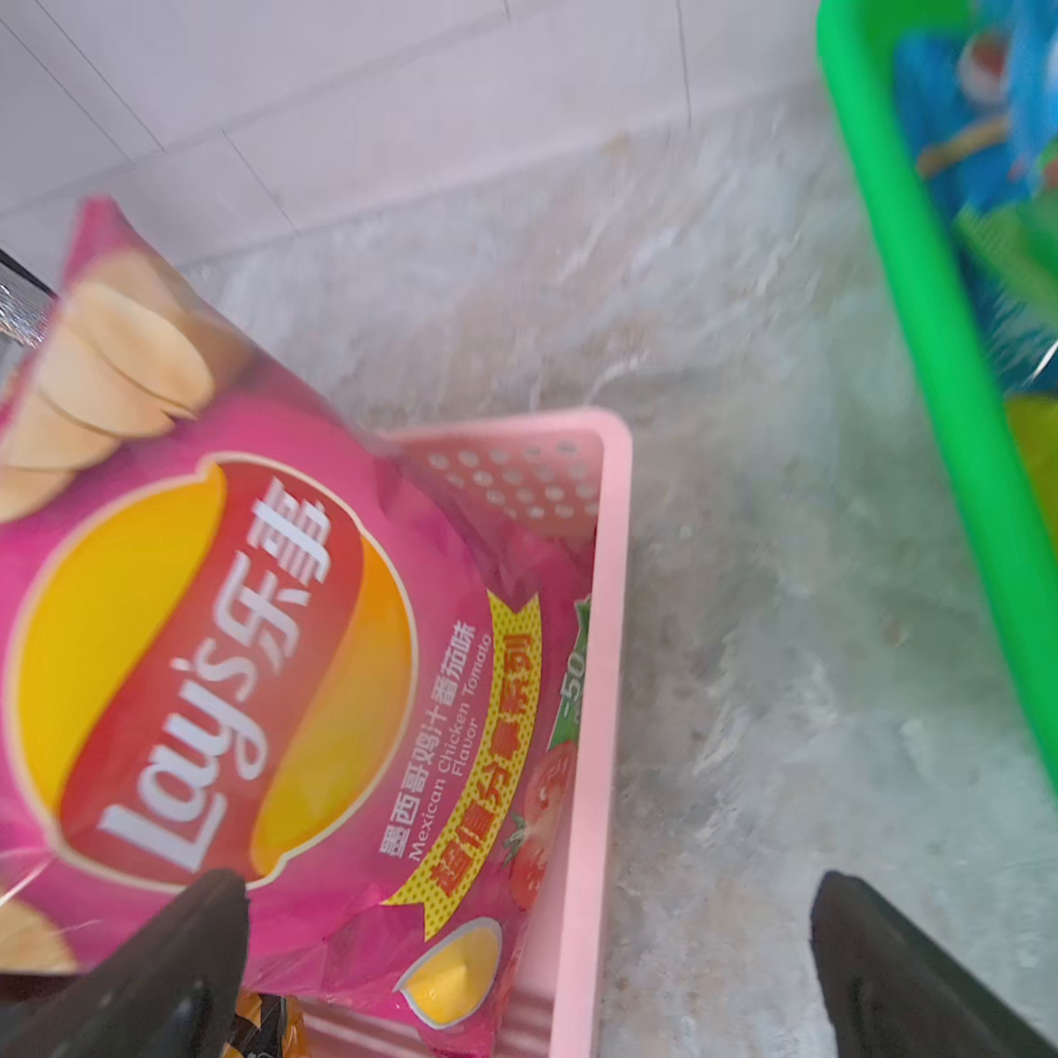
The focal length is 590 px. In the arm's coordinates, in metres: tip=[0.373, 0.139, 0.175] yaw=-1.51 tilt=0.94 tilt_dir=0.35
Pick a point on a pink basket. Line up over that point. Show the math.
Pink basket: at (546, 468)
Spot straight below the gripper: (689, 865)
Offset right in the image ≈ -0.031 m
Offset up in the image ≈ 0.133 m
Image right, in the arm's axes = (cos(yaw), sin(yaw)) = (cos(-1.51), sin(-1.51)) = (0.061, -0.998)
Image up, in the arm's axes = (-sin(yaw), cos(yaw)) = (0.998, 0.061)
Move = offset right * image right + offset up * image up = -0.031 * (0.061, -0.998) + 0.133 * (0.998, 0.061) = (0.131, 0.039) m
Goal = tip + move = (0.373, 0.139) + (0.131, 0.039) = (0.504, 0.178) m
Length of the move = sqrt(0.131^2 + 0.039^2) = 0.137 m
Lined up already (within 0.02 m)? 0.137 >= 0.02, so no
